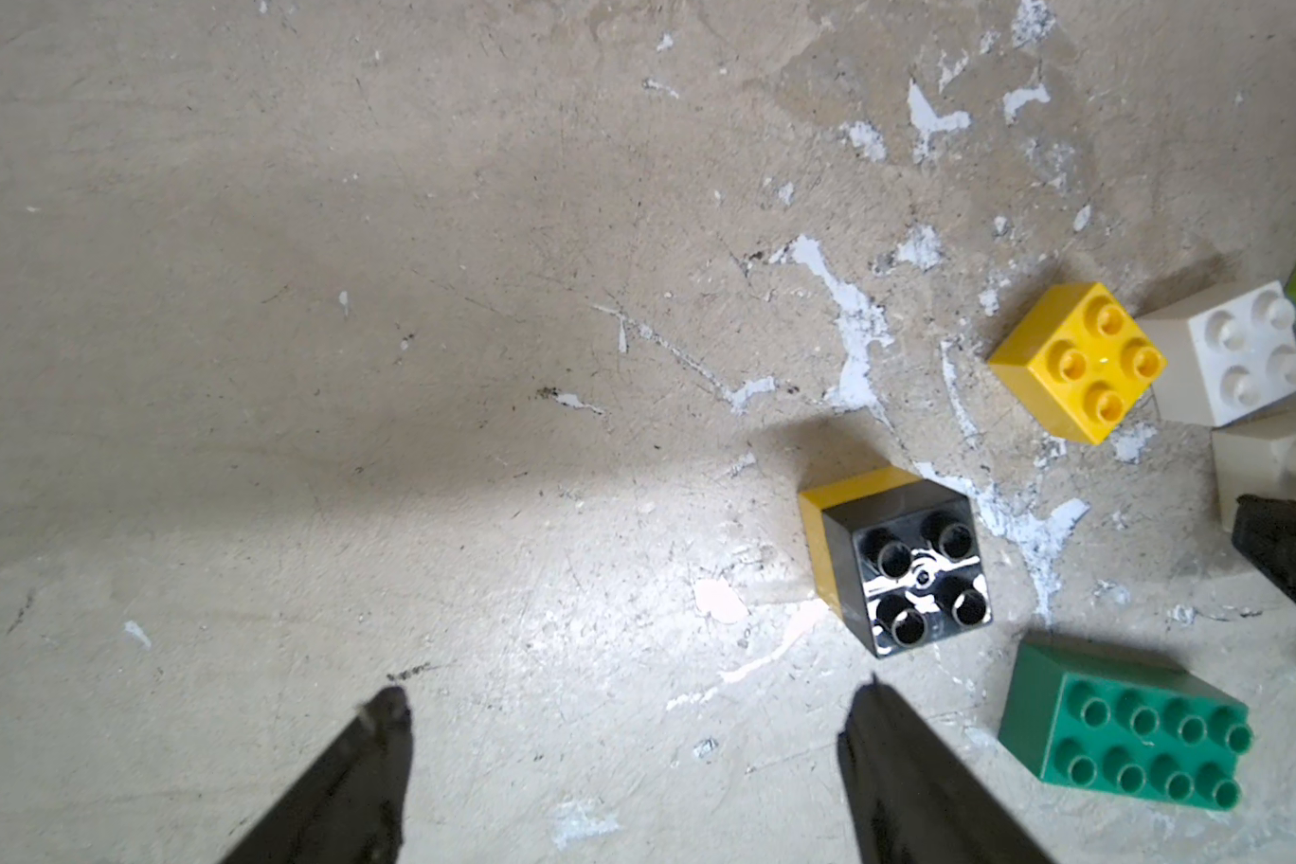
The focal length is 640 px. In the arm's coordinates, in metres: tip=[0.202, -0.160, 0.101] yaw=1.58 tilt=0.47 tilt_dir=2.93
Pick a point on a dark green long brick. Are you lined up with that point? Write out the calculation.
Dark green long brick: at (1115, 727)
Spot straight below the gripper: (609, 542)
Gap right in the picture ~ 0.149 m
Gap up in the picture ~ -0.051 m
Picture right, in the arm's axes = (cos(yaw), sin(yaw)) = (cos(1.58), sin(1.58)) = (-0.009, 1.000)
Picture up, in the arm's axes = (-sin(yaw), cos(yaw)) = (-1.000, -0.009)
Move = gap right * picture right + gap up * picture up = 0.149 * (-0.009, 1.000) + (-0.051) * (-1.000, -0.009) = (0.050, 0.149) m
Target = tip + move = (0.202, -0.160) + (0.050, 0.149) = (0.252, -0.011) m
Length of the move = sqrt(0.050**2 + 0.149**2) = 0.157 m
Lined up (within 0.02 m)? 0.157 >= 0.02, so no
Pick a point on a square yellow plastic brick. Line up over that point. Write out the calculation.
Square yellow plastic brick: at (1077, 360)
Spot straight below the gripper: (609, 542)
Gap right in the picture ~ 0.131 m
Gap up in the picture ~ 0.050 m
Picture right, in the arm's axes = (cos(yaw), sin(yaw)) = (cos(1.58), sin(1.58)) = (-0.009, 1.000)
Picture up, in the arm's axes = (-sin(yaw), cos(yaw)) = (-1.000, -0.009)
Move = gap right * picture right + gap up * picture up = 0.131 * (-0.009, 1.000) + 0.050 * (-1.000, -0.009) = (-0.051, 0.131) m
Target = tip + move = (0.202, -0.160) + (-0.051, 0.131) = (0.151, -0.029) m
Length of the move = sqrt((-0.051)**2 + 0.131**2) = 0.141 m
Lined up to begin with (within 0.02 m)? 0.141 >= 0.02, so no
